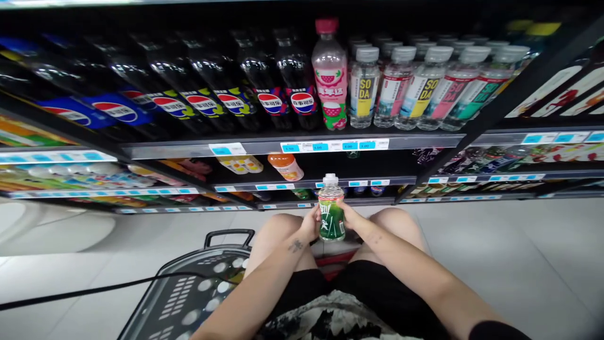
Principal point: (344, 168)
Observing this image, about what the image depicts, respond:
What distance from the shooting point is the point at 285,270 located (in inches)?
12.96

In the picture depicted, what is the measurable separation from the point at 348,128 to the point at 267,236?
44.9cm

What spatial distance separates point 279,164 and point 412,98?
0.442m

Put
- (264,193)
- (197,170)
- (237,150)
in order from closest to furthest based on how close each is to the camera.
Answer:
(237,150), (197,170), (264,193)

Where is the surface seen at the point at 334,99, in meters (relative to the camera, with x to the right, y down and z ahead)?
(-0.020, -0.188, 0.309)

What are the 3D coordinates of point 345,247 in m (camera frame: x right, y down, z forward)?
(0.011, 0.612, 0.879)

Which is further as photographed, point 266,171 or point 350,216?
point 266,171

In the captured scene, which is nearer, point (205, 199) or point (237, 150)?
point (237, 150)

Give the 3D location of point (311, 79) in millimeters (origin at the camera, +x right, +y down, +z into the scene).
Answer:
(-62, -223, 285)

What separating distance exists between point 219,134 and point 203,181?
0.399 metres

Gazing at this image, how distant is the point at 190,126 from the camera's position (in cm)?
36.5

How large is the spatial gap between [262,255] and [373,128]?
1.756 feet

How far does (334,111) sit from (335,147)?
11.0 cm

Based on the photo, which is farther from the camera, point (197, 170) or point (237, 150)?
point (197, 170)

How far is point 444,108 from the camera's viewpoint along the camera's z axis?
0.331 meters

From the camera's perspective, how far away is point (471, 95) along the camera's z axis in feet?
0.990

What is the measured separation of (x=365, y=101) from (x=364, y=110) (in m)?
0.029

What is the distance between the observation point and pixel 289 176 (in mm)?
574

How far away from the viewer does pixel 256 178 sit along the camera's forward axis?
78.5 cm

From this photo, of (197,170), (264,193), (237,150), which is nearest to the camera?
(237,150)

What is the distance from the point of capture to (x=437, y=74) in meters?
0.277

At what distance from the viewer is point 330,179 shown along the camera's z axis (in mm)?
394

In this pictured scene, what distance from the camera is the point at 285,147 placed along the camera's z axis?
1.259 ft
